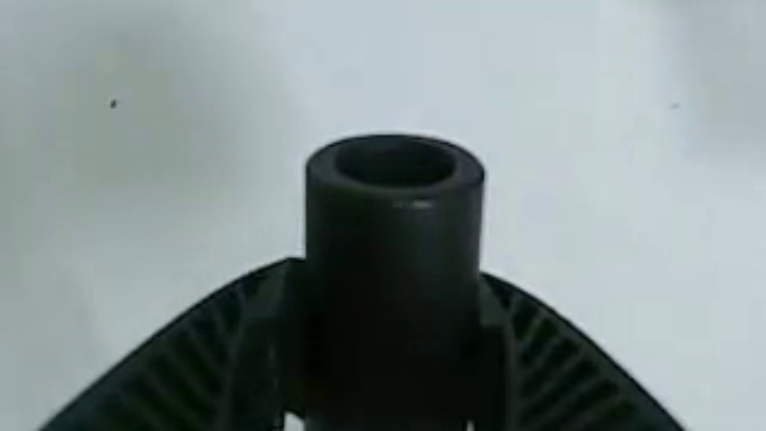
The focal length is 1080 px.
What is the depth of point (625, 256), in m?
0.172
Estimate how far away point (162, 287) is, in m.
0.171
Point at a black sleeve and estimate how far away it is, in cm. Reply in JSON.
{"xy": [391, 215], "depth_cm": 11.7}
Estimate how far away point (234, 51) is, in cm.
16.1
